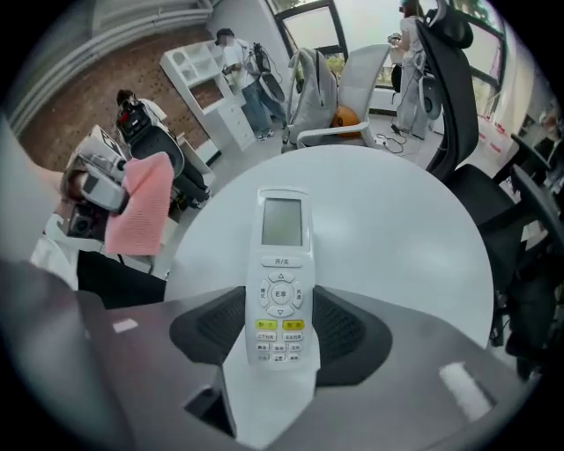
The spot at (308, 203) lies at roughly 120 millimetres from the camera.
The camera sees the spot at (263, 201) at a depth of 119 millimetres.
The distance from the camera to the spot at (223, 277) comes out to 164 millimetres.
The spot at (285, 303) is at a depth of 99 millimetres.
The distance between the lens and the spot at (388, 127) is 1264 millimetres.
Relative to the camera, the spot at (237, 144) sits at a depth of 1767 millimetres.
